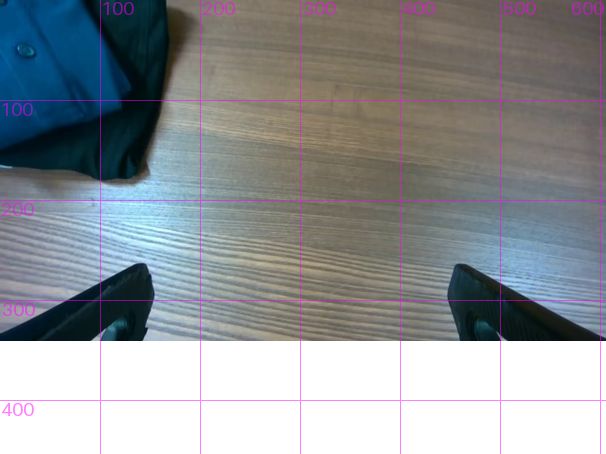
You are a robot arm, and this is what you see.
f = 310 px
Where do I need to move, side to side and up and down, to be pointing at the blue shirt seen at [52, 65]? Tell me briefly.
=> Go 233 millimetres to the left and 36 millimetres up.
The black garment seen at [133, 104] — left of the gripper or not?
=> Yes.
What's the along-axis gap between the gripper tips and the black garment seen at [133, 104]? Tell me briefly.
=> Still 275 millimetres.
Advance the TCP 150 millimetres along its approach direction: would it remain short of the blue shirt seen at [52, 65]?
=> Yes.
